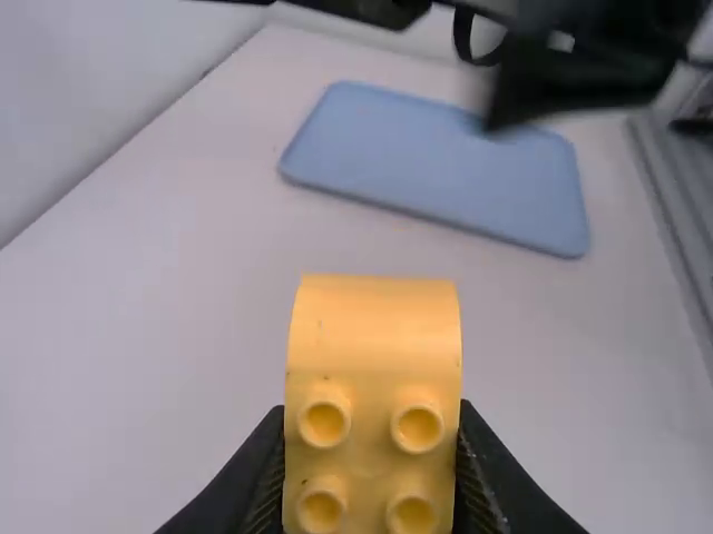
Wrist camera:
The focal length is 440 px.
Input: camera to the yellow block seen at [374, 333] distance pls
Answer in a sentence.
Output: From where the picture was taken, the yellow block seen at [374, 333] is about 0.080 m away.
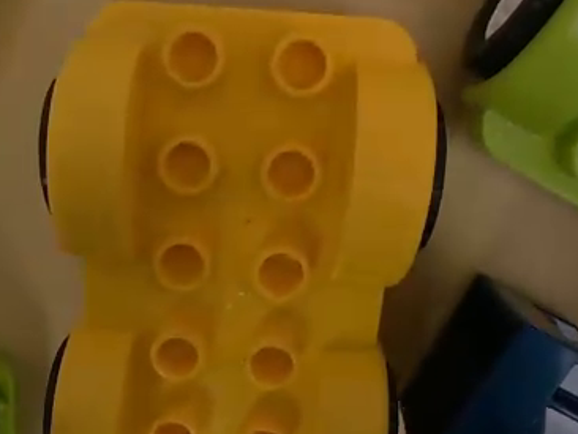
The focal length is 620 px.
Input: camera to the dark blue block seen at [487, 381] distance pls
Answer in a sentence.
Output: From where the picture was taken, the dark blue block seen at [487, 381] is about 0.102 m away.
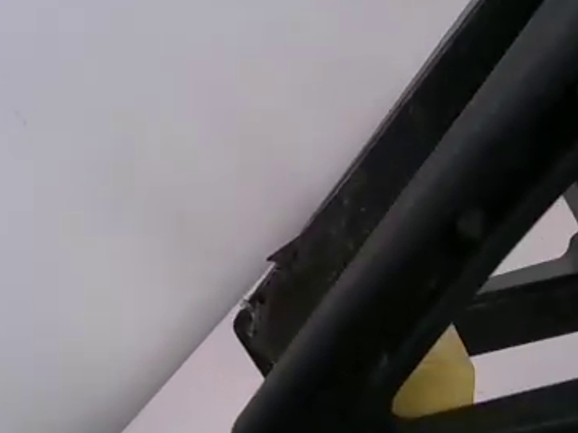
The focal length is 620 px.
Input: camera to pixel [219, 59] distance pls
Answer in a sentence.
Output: From where the picture was taken, pixel [219, 59] is about 0.463 m away.
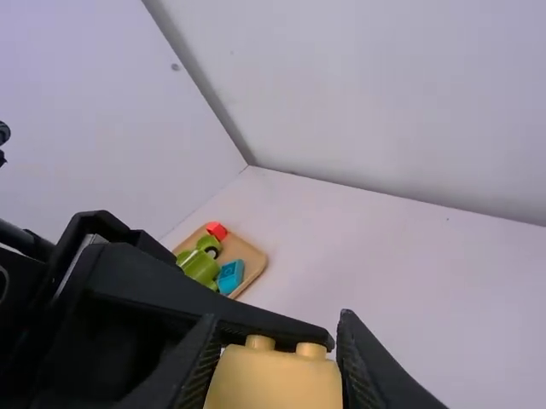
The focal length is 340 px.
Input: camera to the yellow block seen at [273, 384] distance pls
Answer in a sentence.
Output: From where the picture was taken, the yellow block seen at [273, 384] is about 0.079 m away.
